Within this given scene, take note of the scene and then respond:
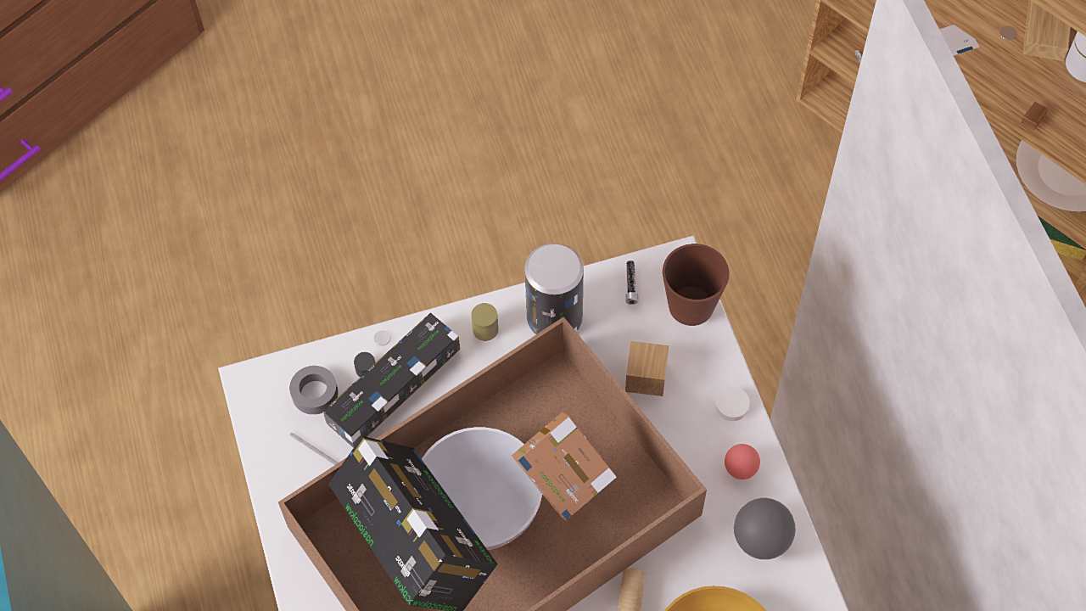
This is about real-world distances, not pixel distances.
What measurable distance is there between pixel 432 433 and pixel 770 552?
0.403 meters

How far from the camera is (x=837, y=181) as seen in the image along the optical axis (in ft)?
6.799

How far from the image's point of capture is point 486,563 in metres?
1.750

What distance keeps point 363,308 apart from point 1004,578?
1283 millimetres

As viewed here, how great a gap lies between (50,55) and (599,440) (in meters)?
1.350

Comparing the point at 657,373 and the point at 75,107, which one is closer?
the point at 657,373

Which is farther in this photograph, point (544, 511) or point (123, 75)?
point (123, 75)

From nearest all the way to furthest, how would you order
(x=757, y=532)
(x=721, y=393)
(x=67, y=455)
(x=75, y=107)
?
(x=757, y=532), (x=721, y=393), (x=67, y=455), (x=75, y=107)

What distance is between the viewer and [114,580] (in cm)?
262.9

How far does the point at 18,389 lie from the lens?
109.60 inches

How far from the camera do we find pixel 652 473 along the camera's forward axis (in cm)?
193.8

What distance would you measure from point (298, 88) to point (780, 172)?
86.3cm

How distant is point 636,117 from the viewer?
302.2cm

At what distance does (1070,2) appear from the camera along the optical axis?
2.411 m

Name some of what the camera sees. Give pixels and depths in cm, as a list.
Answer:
- cylinder (484, 322): 199.2 cm

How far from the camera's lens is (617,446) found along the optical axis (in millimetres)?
1954

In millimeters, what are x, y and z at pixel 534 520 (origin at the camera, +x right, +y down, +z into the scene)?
(-10, 238, 1913)

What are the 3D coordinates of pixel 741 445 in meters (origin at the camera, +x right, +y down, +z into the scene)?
(0.220, 0.156, 1.917)
